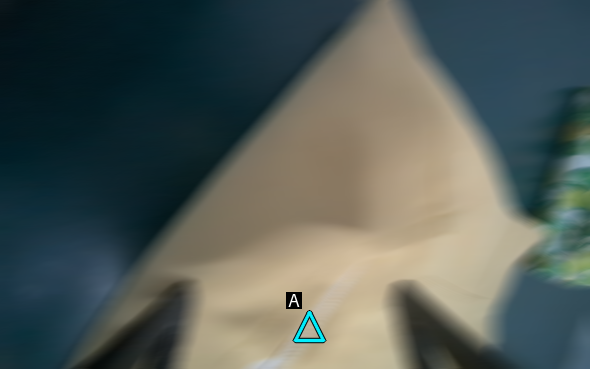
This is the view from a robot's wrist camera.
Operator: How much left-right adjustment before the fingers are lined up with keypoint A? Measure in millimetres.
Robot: Around 12 mm right.
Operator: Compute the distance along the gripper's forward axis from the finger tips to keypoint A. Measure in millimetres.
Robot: 14 mm or so.
